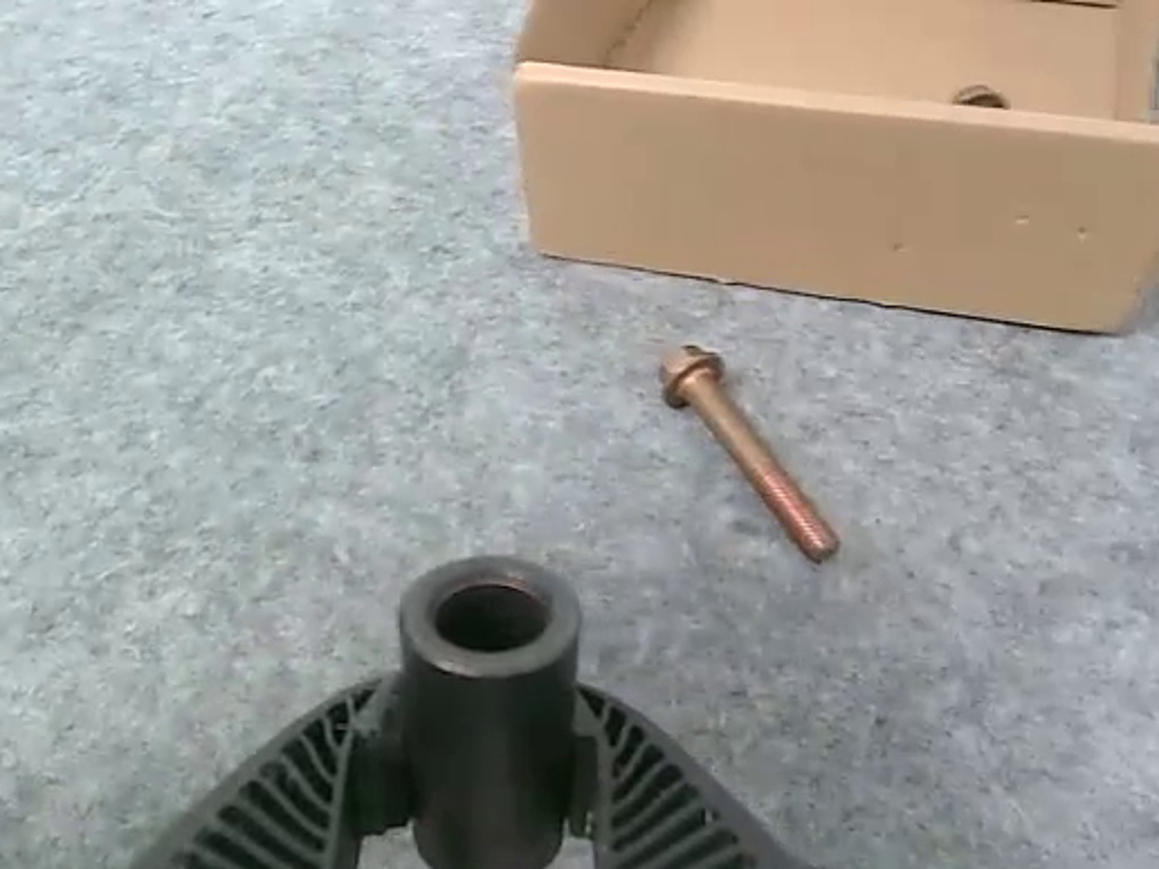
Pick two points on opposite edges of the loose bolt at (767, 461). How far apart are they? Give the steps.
Physical span ≈ 7.1 cm
Edge pixels: (672, 355), (836, 537)
Span in the image = √((836 − 672)² + (537 − 355)²) = 245 px
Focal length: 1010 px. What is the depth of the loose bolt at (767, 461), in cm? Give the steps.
Distance from the camera = focal length × physical span ÷ span in the image = 1010 × 7.1 ÷ 245 = 29.3 cm
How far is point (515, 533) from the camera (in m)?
0.285
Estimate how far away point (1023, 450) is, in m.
0.287
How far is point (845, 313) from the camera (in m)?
0.321
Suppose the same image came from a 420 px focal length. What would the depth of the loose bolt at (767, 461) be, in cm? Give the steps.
Distance from the camera = focal length × physical span ÷ span in the image = 420 × 7.1 ÷ 245 = 12.2 cm
